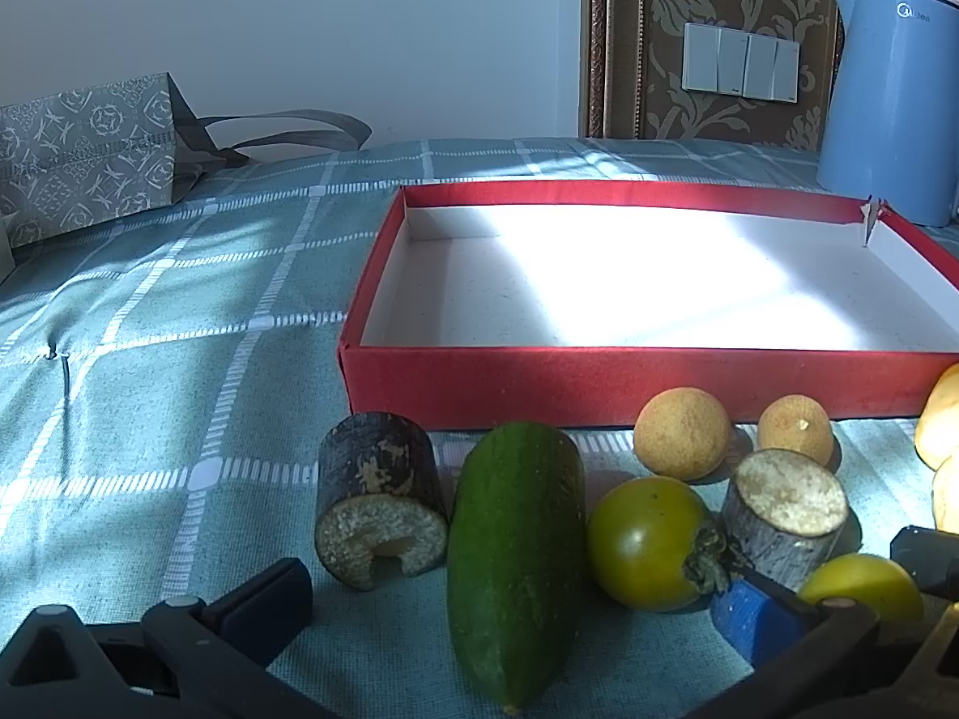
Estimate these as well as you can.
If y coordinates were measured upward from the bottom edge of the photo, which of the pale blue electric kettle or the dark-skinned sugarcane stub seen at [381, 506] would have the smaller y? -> The dark-skinned sugarcane stub
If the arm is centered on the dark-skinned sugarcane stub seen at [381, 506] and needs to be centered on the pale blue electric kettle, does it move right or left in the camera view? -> Right
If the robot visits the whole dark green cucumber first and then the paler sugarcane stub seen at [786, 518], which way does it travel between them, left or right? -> Right
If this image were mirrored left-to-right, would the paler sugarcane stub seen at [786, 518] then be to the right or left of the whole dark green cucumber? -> Left
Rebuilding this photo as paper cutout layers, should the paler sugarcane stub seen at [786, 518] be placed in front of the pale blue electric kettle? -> Yes
